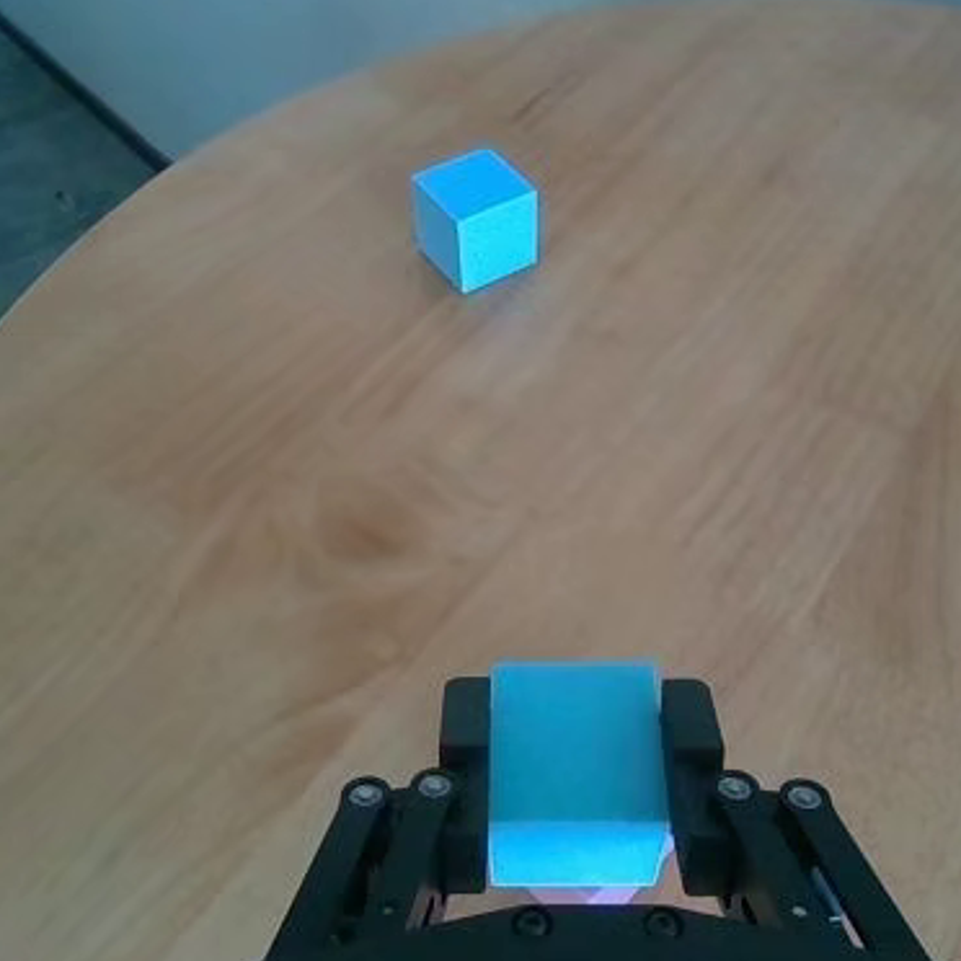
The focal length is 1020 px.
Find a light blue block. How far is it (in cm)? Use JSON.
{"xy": [471, 200], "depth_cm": 32.5}
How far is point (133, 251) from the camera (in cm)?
36.1
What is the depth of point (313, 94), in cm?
42.6
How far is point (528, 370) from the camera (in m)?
0.317
